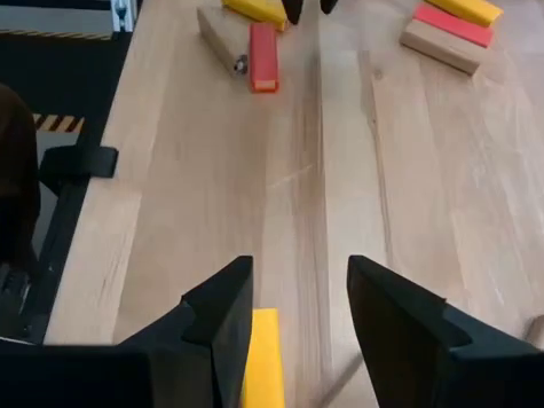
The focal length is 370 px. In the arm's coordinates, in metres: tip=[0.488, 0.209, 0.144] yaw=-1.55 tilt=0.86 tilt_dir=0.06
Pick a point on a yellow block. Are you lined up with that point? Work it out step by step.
Yellow block: at (265, 362)
Going straight down, the gripper lands at: (297, 340)
Gap right in the picture ~ -0.019 m
Gap up in the picture ~ -0.015 m
Picture right, in the arm's axes = (cos(yaw), sin(yaw)) = (cos(-1.55), sin(-1.55)) = (0.021, -1.000)
Picture up, in the arm's axes = (-sin(yaw), cos(yaw)) = (1.000, 0.021)
Move = gap right * picture right + gap up * picture up = -0.019 * (0.021, -1.000) + (-0.015) * (1.000, 0.021) = (-0.015, 0.019) m
Target = tip + move = (0.488, 0.209) + (-0.015, 0.019) = (0.473, 0.228) m
Distance to move = sqrt((-0.015)**2 + 0.019**2) = 0.024 m
Lined up (within 0.02 m)? 0.024 >= 0.02, so no
